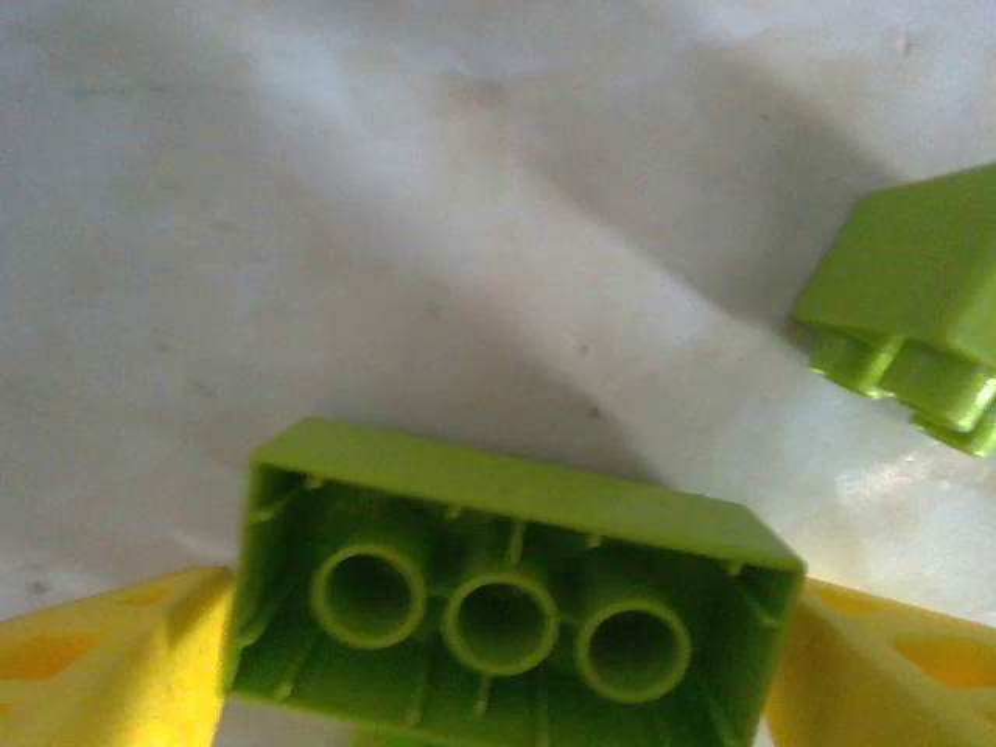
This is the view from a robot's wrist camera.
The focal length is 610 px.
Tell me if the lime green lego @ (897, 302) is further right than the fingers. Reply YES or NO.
YES.
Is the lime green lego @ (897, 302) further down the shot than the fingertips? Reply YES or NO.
NO.
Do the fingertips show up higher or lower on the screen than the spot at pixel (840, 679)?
Higher.
